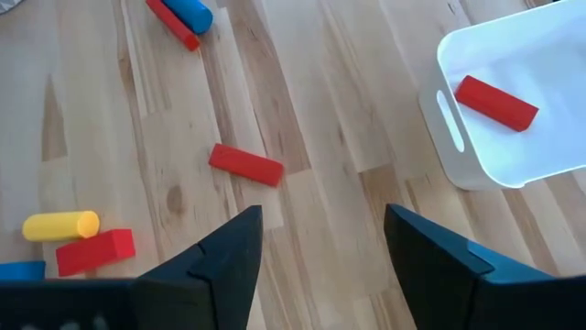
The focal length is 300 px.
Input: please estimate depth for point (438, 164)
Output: 31.0 cm.
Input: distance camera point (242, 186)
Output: 32.0 cm.
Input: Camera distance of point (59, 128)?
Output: 35.2 cm.
